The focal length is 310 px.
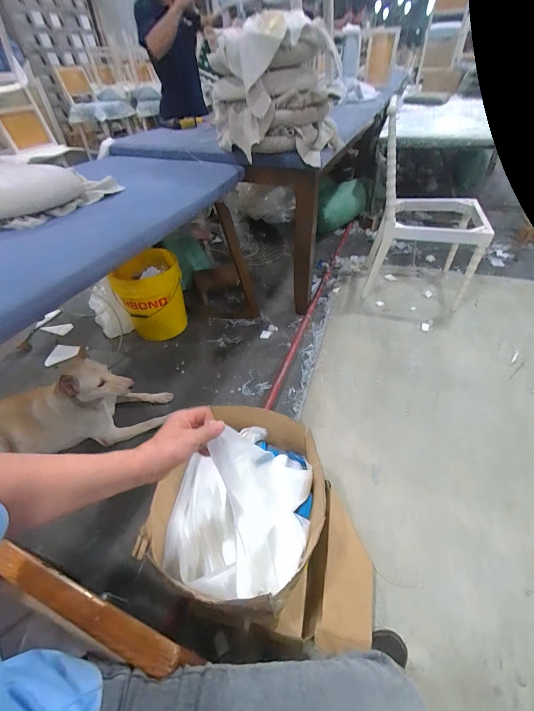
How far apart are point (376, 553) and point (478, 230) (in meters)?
1.396

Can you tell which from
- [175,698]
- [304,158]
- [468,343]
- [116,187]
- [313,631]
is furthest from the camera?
[468,343]

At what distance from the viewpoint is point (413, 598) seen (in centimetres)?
80.5

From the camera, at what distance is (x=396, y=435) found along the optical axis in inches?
45.52

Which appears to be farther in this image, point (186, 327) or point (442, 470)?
point (186, 327)

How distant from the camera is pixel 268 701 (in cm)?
33.5

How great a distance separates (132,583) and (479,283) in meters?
2.200

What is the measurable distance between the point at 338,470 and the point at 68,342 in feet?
4.957

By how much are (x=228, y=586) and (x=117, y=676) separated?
0.884 feet

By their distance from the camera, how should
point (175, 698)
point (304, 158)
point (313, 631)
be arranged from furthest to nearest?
1. point (304, 158)
2. point (313, 631)
3. point (175, 698)

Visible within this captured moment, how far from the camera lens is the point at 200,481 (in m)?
0.751

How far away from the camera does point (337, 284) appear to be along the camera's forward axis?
1.888 m

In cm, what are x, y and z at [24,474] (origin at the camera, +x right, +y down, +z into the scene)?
(-26.8, 13.1, 34.9)

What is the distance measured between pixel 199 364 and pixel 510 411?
4.287 feet

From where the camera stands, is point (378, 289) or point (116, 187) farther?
point (378, 289)

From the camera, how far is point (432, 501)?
3.158 ft

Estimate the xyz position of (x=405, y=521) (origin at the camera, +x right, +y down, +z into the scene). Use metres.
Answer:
(0.417, 0.499, 0.929)

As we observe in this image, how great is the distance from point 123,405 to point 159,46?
1.681 m

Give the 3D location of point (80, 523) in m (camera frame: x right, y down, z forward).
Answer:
(-0.528, 0.477, 0.892)

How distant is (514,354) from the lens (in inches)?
54.55

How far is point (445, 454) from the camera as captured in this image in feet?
3.551

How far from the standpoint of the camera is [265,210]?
255.4 cm

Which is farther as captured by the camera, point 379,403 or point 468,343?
point 468,343
